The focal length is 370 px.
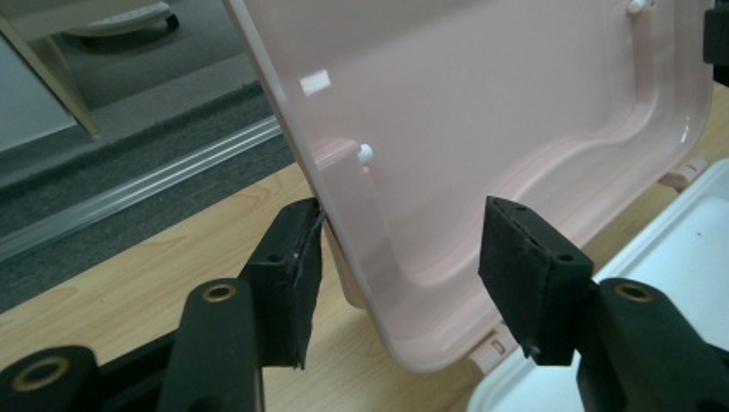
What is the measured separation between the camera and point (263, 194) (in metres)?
0.340

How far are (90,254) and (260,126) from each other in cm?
59.7

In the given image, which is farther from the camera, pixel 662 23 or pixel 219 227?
pixel 219 227

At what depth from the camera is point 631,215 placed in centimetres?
33.0

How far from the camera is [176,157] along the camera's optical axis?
1.142m

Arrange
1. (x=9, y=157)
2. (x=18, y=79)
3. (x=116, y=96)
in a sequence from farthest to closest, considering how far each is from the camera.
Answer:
(x=116, y=96)
(x=9, y=157)
(x=18, y=79)

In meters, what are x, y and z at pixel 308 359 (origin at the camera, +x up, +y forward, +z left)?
(-0.107, 0.259, 0.039)

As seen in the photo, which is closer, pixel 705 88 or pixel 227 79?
pixel 705 88

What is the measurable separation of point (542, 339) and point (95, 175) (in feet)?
4.355

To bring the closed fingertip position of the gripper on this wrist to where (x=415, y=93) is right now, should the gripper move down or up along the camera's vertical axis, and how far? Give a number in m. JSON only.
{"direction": "up", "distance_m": 0.052}

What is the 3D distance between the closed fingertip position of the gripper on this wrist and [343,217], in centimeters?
1.8

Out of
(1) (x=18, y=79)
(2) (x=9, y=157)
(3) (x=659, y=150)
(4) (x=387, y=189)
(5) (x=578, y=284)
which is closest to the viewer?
(5) (x=578, y=284)

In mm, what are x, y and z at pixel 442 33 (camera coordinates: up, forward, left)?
(69, 149, -31)

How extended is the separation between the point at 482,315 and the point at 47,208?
1284mm

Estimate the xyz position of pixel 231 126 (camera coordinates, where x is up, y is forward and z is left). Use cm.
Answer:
(26.2, 121.5, 43.6)

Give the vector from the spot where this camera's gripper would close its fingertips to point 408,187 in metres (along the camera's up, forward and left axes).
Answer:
(0.015, 0.042, -0.008)

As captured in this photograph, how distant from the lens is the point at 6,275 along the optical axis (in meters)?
0.934

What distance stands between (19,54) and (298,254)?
1.276 metres

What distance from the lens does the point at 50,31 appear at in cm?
99.0

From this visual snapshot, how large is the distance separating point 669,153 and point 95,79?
1667 millimetres

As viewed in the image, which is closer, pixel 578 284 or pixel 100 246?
pixel 578 284

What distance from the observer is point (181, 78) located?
134.7 centimetres

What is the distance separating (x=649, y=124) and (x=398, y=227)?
162mm

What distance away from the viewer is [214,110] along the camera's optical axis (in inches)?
49.36

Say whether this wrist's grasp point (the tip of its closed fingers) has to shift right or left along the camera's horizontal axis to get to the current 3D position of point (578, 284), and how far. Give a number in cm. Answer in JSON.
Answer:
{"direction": "right", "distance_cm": 3.1}

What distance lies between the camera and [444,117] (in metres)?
0.160

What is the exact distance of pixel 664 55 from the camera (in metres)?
0.198
